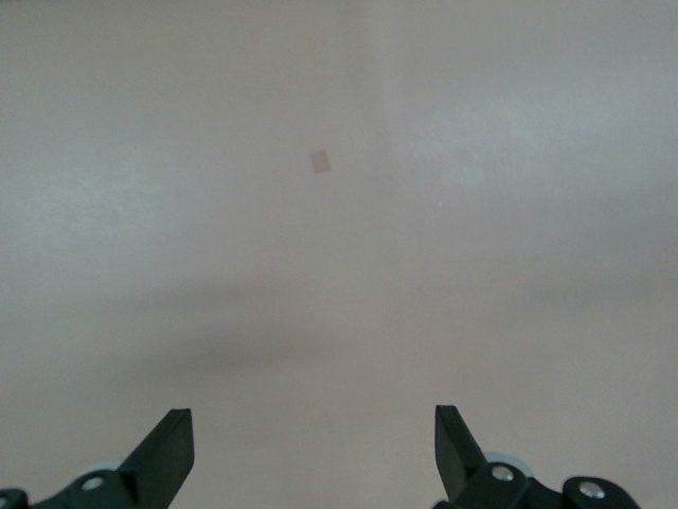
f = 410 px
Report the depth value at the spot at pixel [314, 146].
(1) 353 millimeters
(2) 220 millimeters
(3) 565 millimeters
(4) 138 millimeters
3
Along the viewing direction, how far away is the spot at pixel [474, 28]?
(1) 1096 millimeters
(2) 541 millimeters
2
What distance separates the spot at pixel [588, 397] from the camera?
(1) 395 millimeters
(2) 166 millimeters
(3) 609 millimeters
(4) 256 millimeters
3
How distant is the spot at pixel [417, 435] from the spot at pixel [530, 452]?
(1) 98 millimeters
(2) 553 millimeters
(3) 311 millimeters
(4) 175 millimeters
4
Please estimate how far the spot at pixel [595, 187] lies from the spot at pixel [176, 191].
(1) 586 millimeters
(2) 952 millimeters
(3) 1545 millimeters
1
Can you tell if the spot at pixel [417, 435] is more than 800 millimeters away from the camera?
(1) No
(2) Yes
1
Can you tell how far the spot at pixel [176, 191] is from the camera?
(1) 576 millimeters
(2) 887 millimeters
1
